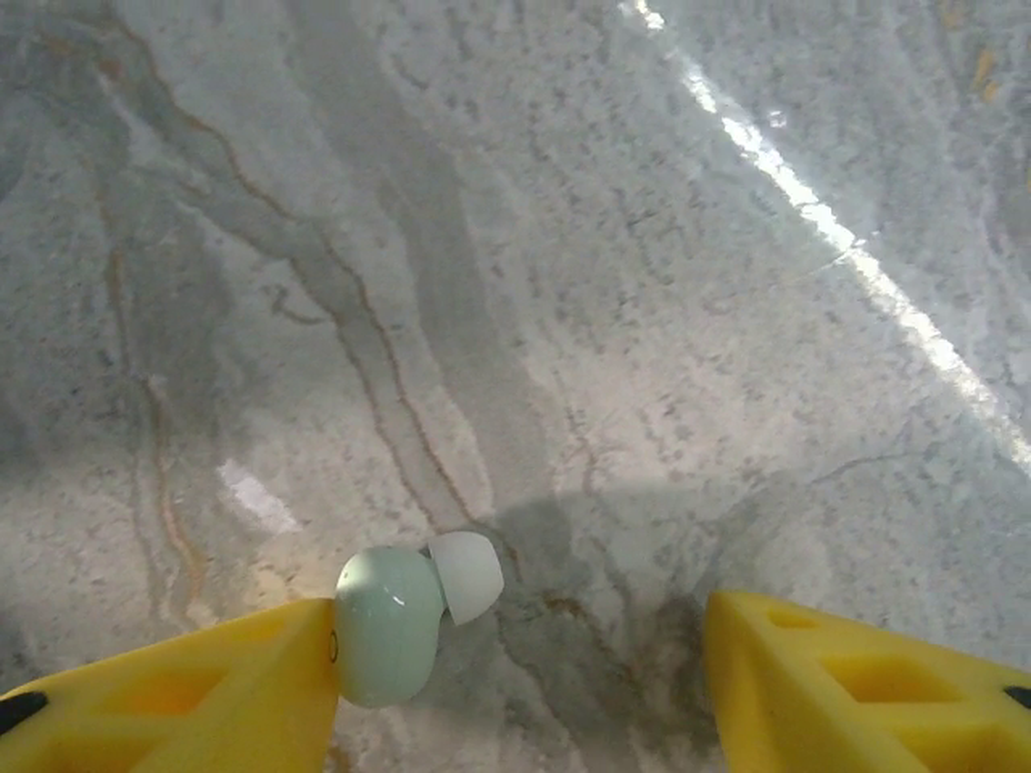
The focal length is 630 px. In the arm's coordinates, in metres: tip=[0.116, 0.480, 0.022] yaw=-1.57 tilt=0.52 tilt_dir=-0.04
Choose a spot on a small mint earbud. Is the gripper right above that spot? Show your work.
Small mint earbud: at (387, 625)
Spot straight below the gripper: (524, 620)
Error right in the picture ≈ -0.018 m
Error up in the picture ≈ 0.003 m
Picture right, in the arm's axes = (cos(yaw), sin(yaw)) = (cos(-1.57), sin(-1.57)) = (0.001, -1.000)
Picture up, in the arm's axes = (-sin(yaw), cos(yaw)) = (1.000, 0.001)
Move = error right × picture right + error up × picture up = -0.018 × (0.001, -1.000) + 0.003 × (1.000, 0.001) = (0.003, 0.018) m
Target = tip + move = (0.116, 0.480) + (0.003, 0.018) = (0.119, 0.498) m
Length of the move = √(0.003² + 0.018²) = 0.018 m
Lined up (within 0.02 m)? 0.018 < 0.02, so yes
